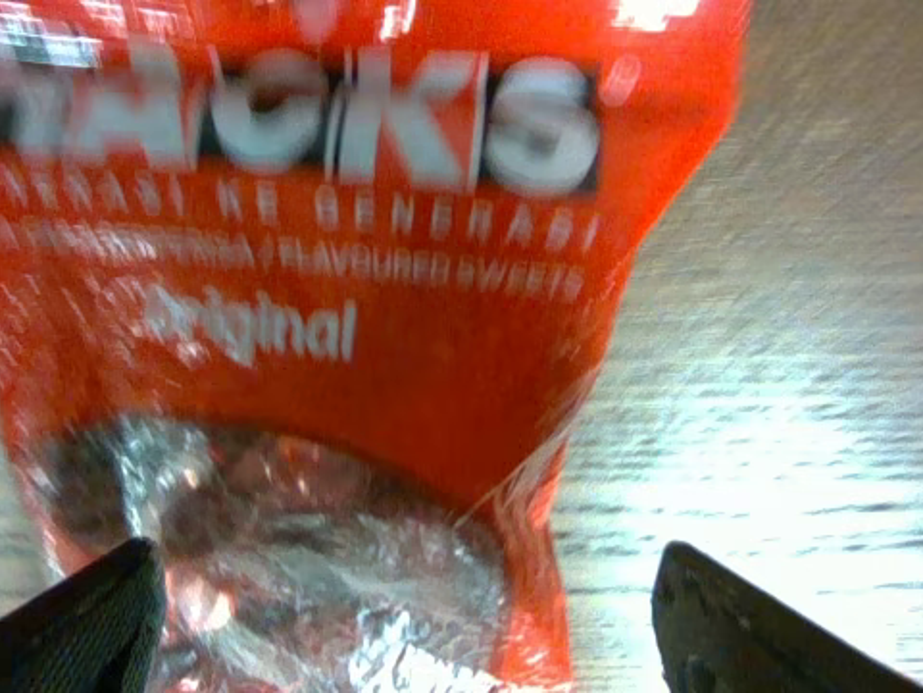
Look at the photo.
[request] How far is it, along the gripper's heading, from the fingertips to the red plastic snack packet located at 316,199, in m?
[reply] 0.022 meters
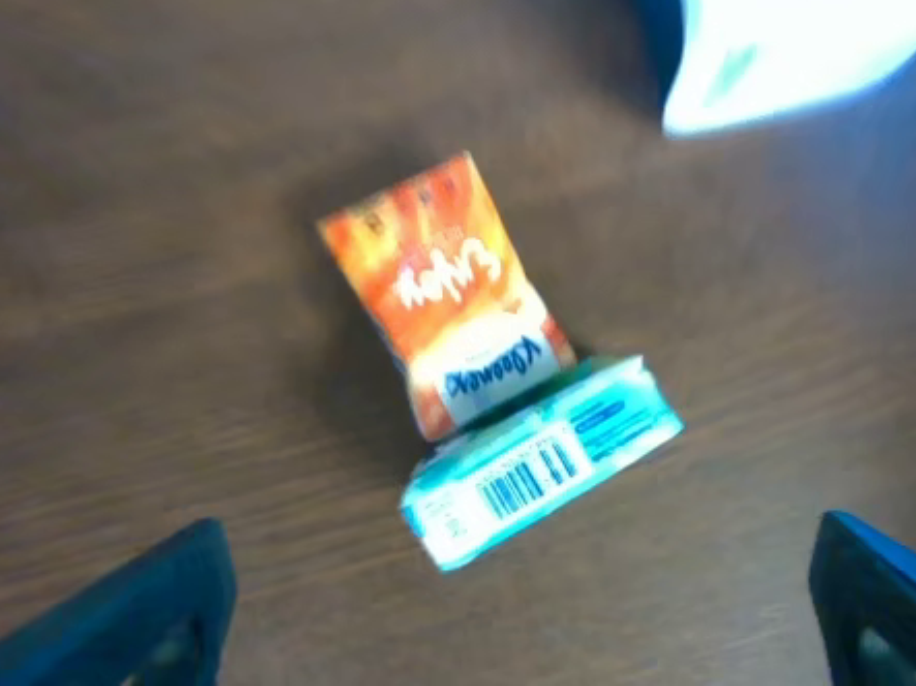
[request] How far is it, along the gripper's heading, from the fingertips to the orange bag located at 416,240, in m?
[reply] 0.123 meters
